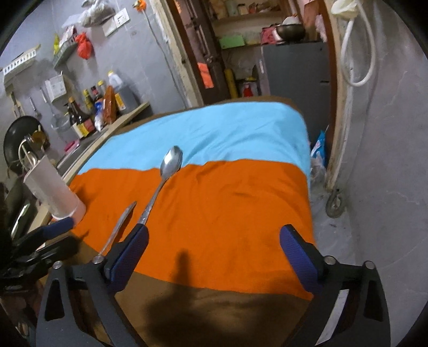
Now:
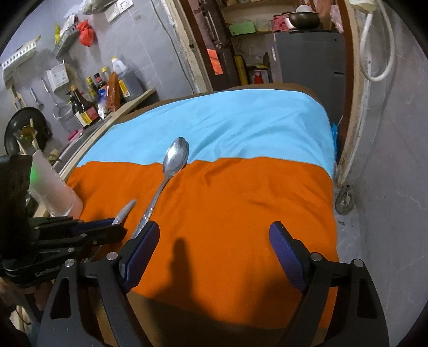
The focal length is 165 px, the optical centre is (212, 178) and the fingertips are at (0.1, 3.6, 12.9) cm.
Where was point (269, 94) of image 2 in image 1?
[252, 106]
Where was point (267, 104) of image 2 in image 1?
[250, 115]
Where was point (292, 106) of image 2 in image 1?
[271, 115]
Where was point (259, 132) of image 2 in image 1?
[241, 139]
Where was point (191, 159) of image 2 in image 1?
[184, 164]
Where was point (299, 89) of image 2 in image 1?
[279, 100]
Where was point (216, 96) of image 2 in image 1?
[206, 110]
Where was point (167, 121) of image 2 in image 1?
[162, 133]
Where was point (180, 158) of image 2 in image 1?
[175, 163]
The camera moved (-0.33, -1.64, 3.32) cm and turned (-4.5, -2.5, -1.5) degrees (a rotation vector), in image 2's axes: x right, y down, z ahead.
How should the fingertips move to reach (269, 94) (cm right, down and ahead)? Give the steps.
Match in image 1: (252, 106)
Lens distortion: too large to triangulate
Depth ≈ 22.4 cm
Right of the camera ≈ 8.9 cm
Down from the camera ≈ -13.2 cm
Offset = (right, down, depth) - fingertips = (8.9, -13.2, 22.4) - (0.1, 3.6, 12.9) = (8.8, -16.8, 9.5) cm
Between the fingers? no
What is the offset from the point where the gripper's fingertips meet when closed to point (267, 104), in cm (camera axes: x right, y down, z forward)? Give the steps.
Match in image 1: (250, 115)
Lens distortion: too large to triangulate
Depth ≈ 21.3 cm
Right of the camera ≈ 8.0 cm
Down from the camera ≈ -10.8 cm
Offset = (right, down, depth) - fingertips = (8.0, -10.8, 21.3) - (0.1, 3.6, 12.9) = (7.9, -14.4, 8.4) cm
Between the fingers? no
